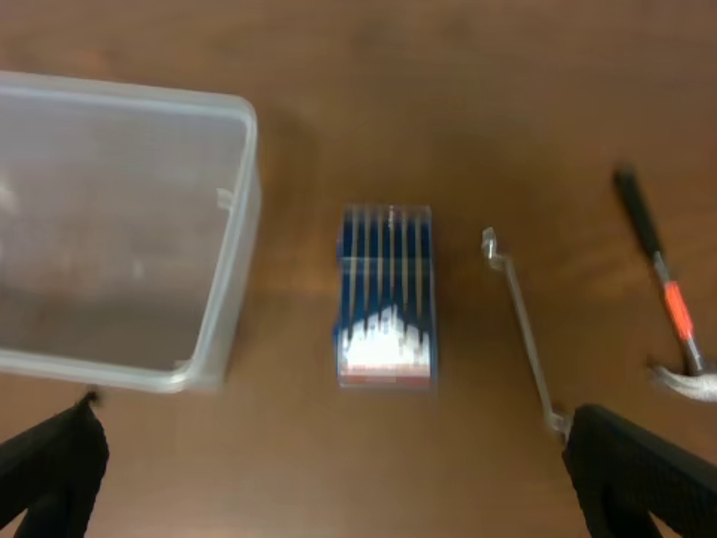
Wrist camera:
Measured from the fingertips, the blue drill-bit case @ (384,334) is 264mm away.
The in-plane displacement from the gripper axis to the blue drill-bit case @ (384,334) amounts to 37mm right and 121mm down.
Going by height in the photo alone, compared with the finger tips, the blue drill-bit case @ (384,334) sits higher.
